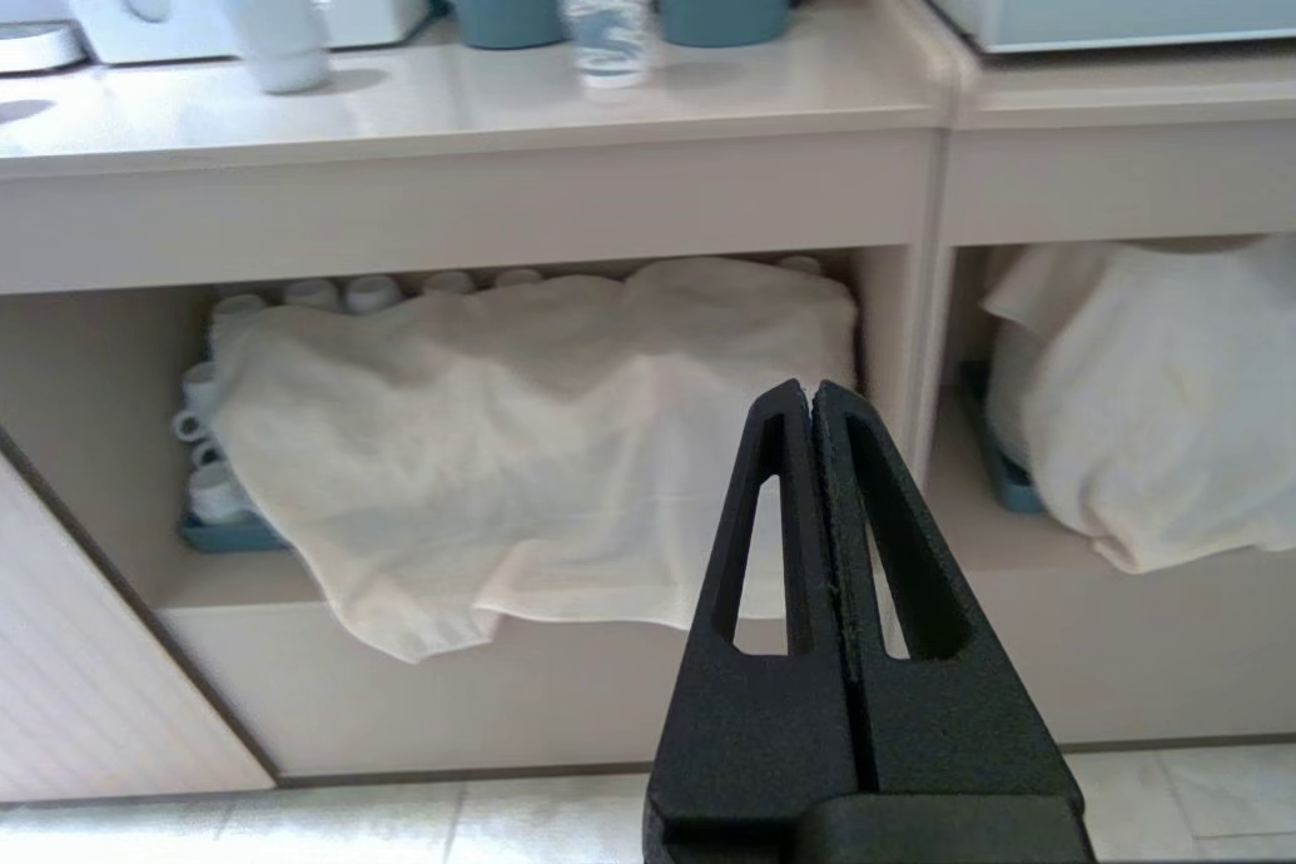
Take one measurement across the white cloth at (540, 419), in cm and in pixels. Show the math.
Physical span ~ 37.7 cm
Edges: (524, 285), (564, 620)
Span in the image = sqrt((564 - 524)**2 + (620 - 285)**2) = 337 px
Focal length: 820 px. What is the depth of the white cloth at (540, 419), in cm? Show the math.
Depth = focal length * physical span / span in the image = 820 * 37.7 / 337 = 91.7 cm
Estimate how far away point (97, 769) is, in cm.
106.6
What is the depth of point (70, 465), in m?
0.796
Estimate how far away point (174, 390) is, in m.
0.937
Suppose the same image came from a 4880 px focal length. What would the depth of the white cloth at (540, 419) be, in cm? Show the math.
Depth = focal length * physical span / span in the image = 4880 * 37.7 / 337 = 545.9 cm
